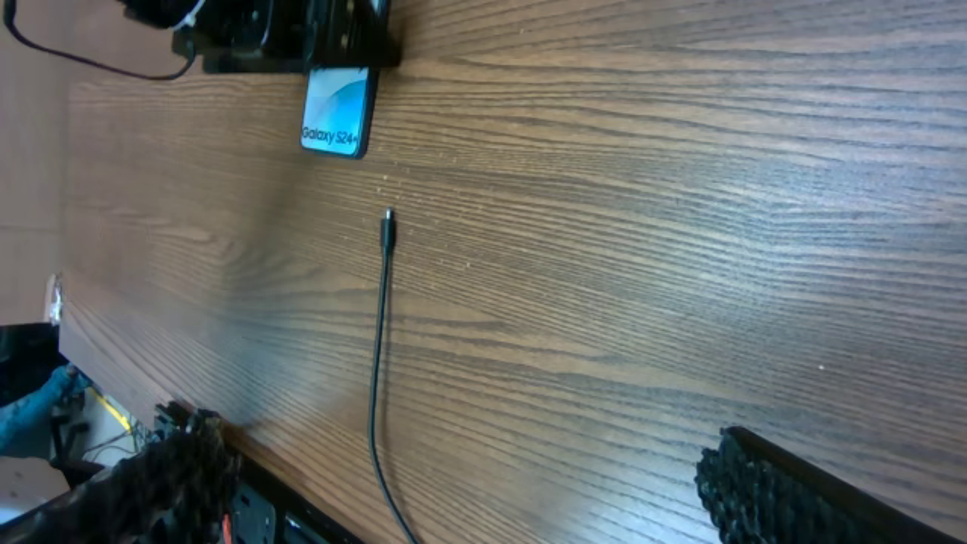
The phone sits 34.9cm from the gripper's fingertips.
